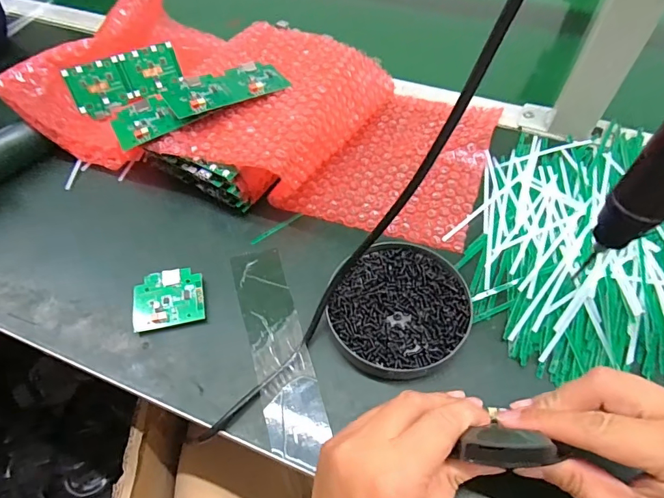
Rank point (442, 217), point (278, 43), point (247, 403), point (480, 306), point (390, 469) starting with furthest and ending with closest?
1. point (278, 43)
2. point (442, 217)
3. point (480, 306)
4. point (247, 403)
5. point (390, 469)

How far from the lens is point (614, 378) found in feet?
0.782

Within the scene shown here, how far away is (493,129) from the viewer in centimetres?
47.5

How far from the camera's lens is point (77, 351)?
0.356 meters

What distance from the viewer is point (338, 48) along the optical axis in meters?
0.480

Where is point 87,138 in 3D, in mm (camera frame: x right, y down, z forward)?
(-264, -117, 475)

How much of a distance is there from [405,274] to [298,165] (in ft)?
0.439

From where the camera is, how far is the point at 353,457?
8.83 inches

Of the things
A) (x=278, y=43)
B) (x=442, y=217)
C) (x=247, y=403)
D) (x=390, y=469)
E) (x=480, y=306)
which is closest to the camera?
(x=390, y=469)

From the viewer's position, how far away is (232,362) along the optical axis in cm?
34.7

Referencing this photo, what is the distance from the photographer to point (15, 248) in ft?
1.401

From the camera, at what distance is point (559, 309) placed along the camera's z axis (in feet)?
1.177

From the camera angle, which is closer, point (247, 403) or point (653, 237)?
point (247, 403)

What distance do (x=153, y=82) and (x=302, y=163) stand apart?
0.232 metres

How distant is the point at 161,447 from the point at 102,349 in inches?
7.18

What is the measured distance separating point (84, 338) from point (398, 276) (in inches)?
10.70

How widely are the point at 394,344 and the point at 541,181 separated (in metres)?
0.233

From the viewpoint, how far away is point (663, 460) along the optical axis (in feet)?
0.669

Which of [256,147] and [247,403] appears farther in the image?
[256,147]

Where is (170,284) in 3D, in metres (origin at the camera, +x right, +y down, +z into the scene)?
(-0.143, 0.033, 0.380)

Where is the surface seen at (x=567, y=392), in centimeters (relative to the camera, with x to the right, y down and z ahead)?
(13.4, 8.3, 25.0)

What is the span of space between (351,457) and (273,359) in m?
0.134

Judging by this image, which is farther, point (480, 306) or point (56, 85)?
point (56, 85)
